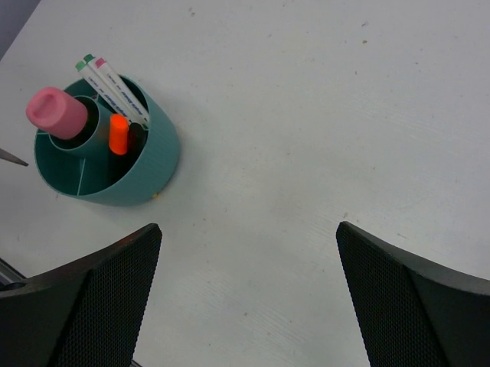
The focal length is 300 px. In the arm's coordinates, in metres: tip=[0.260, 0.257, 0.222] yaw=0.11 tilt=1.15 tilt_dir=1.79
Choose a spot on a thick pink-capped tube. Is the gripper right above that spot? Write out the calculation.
Thick pink-capped tube: at (54, 112)
Where the gripper would land: (291, 250)
Offset right in the image: about -0.195 m
Offset up in the image: about 0.116 m
Image right, in the arm's axes = (cos(yaw), sin(yaw)) = (cos(0.11), sin(0.11)) = (0.994, 0.110)
Image up, in the arm's axes = (-sin(yaw), cos(yaw)) = (-0.110, 0.994)
Move = offset right * image right + offset up * image up = -0.195 * (0.994, 0.110) + 0.116 * (-0.110, 0.994) = (-0.207, 0.094) m
Target = tip + move = (0.260, 0.257) + (-0.207, 0.094) = (0.053, 0.351) m
Distance to move = sqrt((-0.207)^2 + 0.094^2) = 0.227 m
Lined up (within 0.02 m)? 0.227 >= 0.02, so no
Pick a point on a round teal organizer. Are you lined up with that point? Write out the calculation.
Round teal organizer: at (145, 168)
Where the gripper would land: (291, 250)
Offset right in the image: about -0.146 m
Offset up in the image: about 0.083 m
Image right, in the arm's axes = (cos(yaw), sin(yaw)) = (cos(0.11), sin(0.11)) = (0.994, 0.110)
Image up, in the arm's axes = (-sin(yaw), cos(yaw)) = (-0.110, 0.994)
Move = offset right * image right + offset up * image up = -0.146 * (0.994, 0.110) + 0.083 * (-0.110, 0.994) = (-0.154, 0.066) m
Target = tip + move = (0.260, 0.257) + (-0.154, 0.066) = (0.106, 0.323) m
Distance to move = sqrt((-0.154)^2 + 0.066^2) = 0.168 m
Lined up (within 0.02 m)? 0.168 >= 0.02, so no
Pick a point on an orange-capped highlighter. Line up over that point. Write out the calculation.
Orange-capped highlighter: at (117, 133)
Where the gripper would land: (291, 250)
Offset right in the image: about -0.155 m
Offset up in the image: about 0.107 m
Image right, in the arm's axes = (cos(yaw), sin(yaw)) = (cos(0.11), sin(0.11)) = (0.994, 0.110)
Image up, in the arm's axes = (-sin(yaw), cos(yaw)) = (-0.110, 0.994)
Move = offset right * image right + offset up * image up = -0.155 * (0.994, 0.110) + 0.107 * (-0.110, 0.994) = (-0.166, 0.089) m
Target = tip + move = (0.260, 0.257) + (-0.166, 0.089) = (0.094, 0.346) m
Distance to move = sqrt((-0.166)^2 + 0.089^2) = 0.188 m
Lined up before the move (within 0.02 m)? 0.188 >= 0.02, so no
